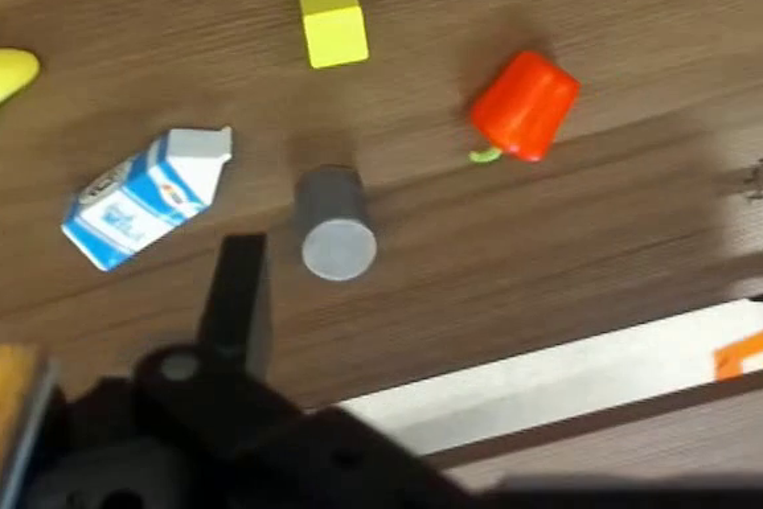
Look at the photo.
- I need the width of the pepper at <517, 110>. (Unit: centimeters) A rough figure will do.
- 5 centimeters.
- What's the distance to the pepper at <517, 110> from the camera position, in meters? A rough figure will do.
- 0.56 meters.
